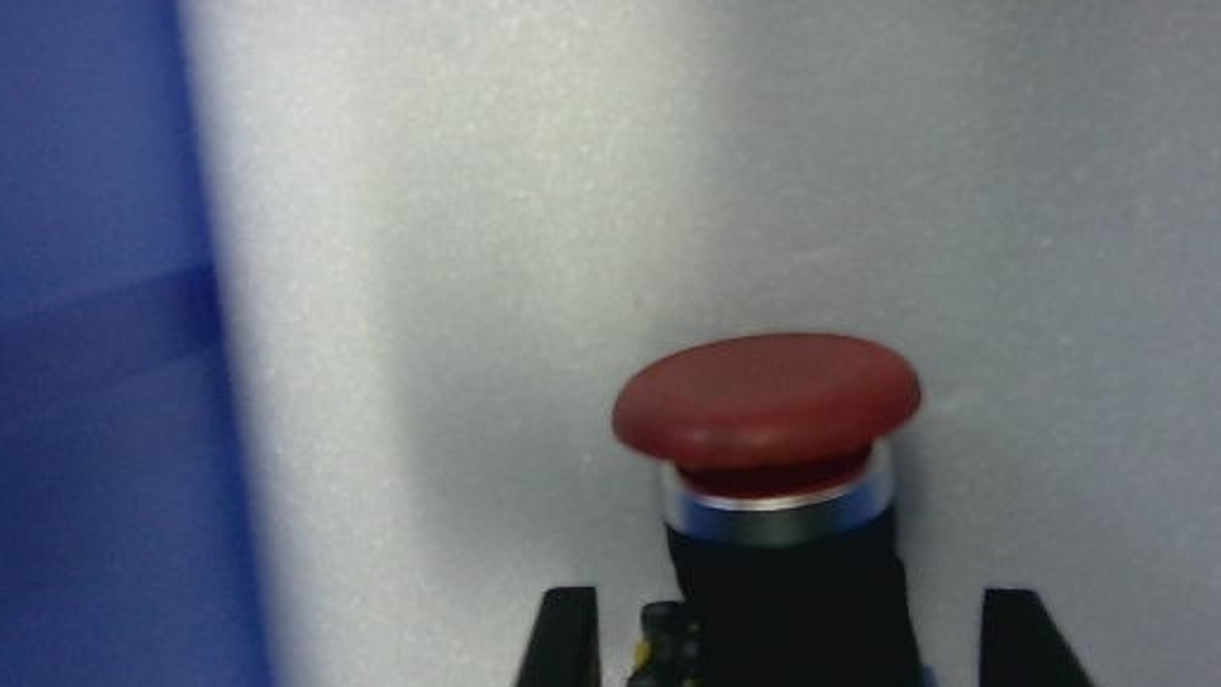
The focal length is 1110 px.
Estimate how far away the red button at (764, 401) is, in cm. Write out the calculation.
Physical span ≈ 3.7 cm
Opposite edges: (613, 420), (918, 383)
Span in pixels = √((918 − 613)² + (420 − 383)²) = 307 px
Depth = focal length × physical span ÷ span in pixels = 1110 × 3.7 ÷ 307 = 13.4 cm
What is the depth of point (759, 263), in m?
0.155
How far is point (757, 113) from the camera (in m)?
0.152
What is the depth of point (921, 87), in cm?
15.1
